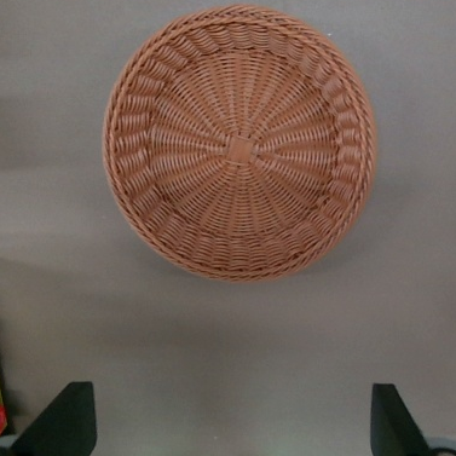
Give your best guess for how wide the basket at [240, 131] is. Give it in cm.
~28.8 cm.
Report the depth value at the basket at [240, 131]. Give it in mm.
~534 mm.
